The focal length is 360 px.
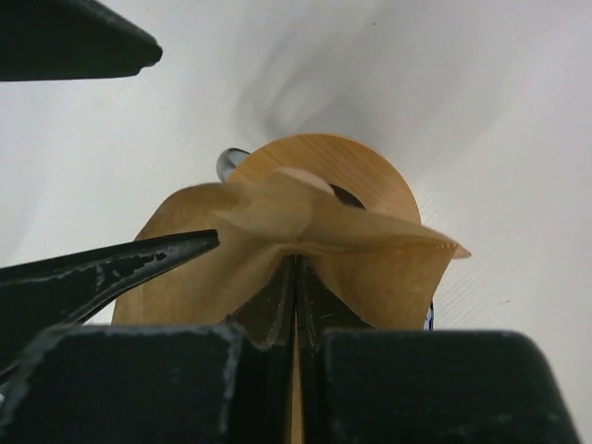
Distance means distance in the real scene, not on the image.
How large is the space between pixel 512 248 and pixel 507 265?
0.02 metres

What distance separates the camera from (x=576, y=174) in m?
0.28

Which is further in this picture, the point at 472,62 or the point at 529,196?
the point at 529,196

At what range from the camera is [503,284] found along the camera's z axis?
1.035 feet

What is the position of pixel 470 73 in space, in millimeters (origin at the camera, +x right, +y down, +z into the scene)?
(127, -112, 267)

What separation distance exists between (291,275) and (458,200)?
0.737 ft

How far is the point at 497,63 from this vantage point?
26.3 centimetres

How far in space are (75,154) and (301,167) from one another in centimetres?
23.7

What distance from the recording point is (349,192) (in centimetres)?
19.9

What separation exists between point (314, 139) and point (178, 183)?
0.17 metres

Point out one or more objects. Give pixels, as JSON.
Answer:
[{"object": "coffee filter", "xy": [370, 268]}]

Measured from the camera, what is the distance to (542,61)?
0.851 feet

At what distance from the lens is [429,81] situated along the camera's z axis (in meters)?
0.27

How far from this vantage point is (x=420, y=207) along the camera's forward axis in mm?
303

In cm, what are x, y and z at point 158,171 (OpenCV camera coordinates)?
(-12.4, -4.6, 31.7)

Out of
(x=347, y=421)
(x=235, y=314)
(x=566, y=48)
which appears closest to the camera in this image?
(x=347, y=421)

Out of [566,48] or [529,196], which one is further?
[529,196]

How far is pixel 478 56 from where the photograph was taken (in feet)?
0.86
